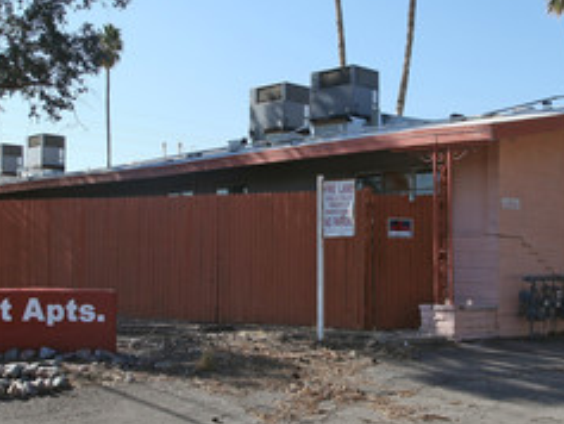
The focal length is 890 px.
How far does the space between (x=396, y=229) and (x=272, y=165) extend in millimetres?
3905

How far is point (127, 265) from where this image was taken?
1650cm

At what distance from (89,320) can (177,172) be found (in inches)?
288

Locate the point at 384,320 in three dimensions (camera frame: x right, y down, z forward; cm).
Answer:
(156, 164, 1340)

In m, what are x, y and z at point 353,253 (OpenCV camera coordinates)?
(1.09, 0.63, 13.36)

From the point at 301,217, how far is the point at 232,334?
2142mm

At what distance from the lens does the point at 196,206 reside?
15.3 metres

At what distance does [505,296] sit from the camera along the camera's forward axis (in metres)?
13.3

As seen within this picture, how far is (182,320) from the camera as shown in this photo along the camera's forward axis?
15.4 m

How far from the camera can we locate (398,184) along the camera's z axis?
14.7 m

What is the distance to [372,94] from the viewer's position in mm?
17743

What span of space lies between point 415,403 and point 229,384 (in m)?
1.98

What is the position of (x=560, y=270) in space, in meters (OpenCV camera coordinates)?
(4.56, 0.96, 14.37)

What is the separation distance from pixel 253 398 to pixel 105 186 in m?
13.2

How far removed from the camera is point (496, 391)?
376 inches

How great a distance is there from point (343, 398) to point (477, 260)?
5028mm

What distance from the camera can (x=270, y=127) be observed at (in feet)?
63.3

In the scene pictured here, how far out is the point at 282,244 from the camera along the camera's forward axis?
46.2 ft
